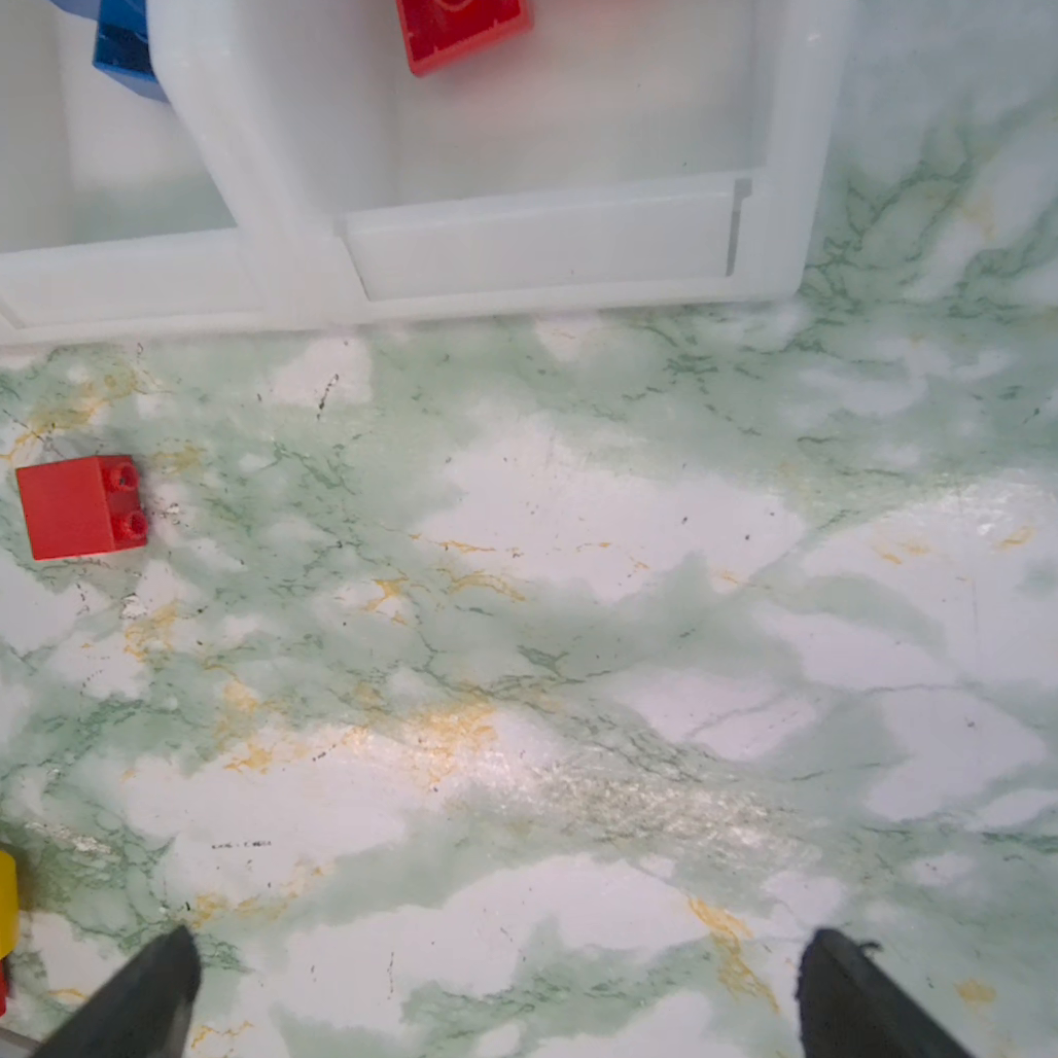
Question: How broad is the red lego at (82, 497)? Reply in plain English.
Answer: Side to side, the width of the red lego at (82, 497) is about 4 centimeters.

